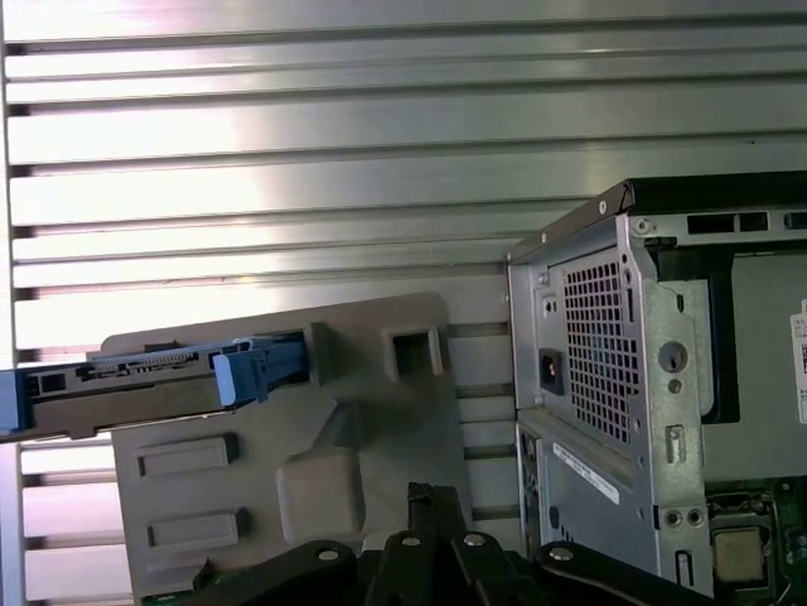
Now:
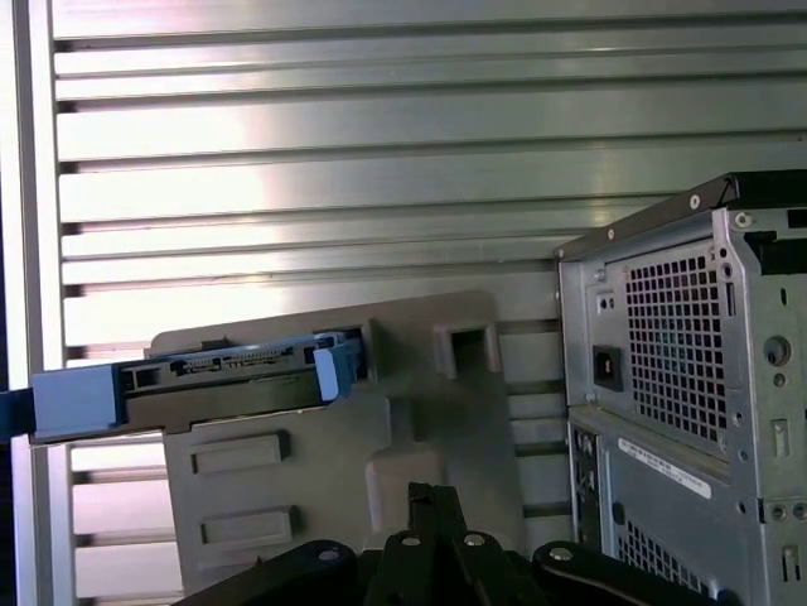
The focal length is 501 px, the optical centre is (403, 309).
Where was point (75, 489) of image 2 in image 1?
[25, 492]
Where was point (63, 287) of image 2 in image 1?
[14, 290]
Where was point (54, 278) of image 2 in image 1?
[5, 281]
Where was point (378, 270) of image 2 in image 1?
[329, 273]
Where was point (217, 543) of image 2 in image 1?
[164, 546]
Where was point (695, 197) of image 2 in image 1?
[603, 203]
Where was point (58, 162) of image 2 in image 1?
[9, 165]
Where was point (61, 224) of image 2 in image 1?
[12, 227]
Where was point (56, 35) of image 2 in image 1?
[10, 39]
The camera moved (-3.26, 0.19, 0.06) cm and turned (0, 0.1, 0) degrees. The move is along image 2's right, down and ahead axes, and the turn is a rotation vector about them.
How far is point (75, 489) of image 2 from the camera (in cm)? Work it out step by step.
In image 1: (25, 492)
Lens distortion: small
With the camera's turn undone = (25, 492) rotated by (0, -0.1, 0) degrees = (24, 492)
Disparity in x = 24 - 75 = -51 px
Pixels from centre = 24 - 403 = -379 px
Depth = (focal length · move right - pixels from centre · move ahead) / disparity = (501 · (-3.26) - (-379) · 0.06) / (-51) = (-1633.26 - (-22.74)) / (-51) = -1610.52 / (-51) = 31.6 cm
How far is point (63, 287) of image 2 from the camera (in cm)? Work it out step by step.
In image 1: (14, 290)
Lens distortion: small
With the camera's turn undone = (14, 290) rotated by (0, -0.1, 0) degrees = (13, 290)
Disparity in x = 13 - 63 = -50 px
Pixels from centre = 13 - 403 = -390 px
Depth = (focal length · move right - pixels from centre · move ahead) / disparity = (501 · (-3.26) - (-390) · 0.06) / (-50) = (-1633.26 - (-23.4)) / (-50) = -1609.86 / (-50) = 32.2 cm
